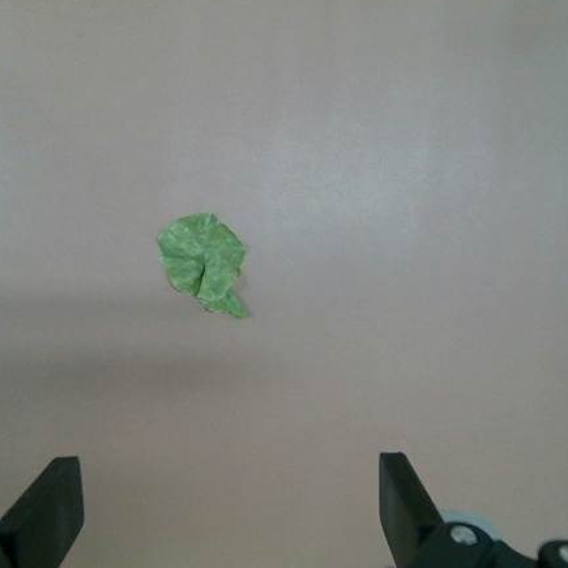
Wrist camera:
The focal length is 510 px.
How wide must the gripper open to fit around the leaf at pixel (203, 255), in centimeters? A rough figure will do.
10cm
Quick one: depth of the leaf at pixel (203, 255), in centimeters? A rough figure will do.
64cm
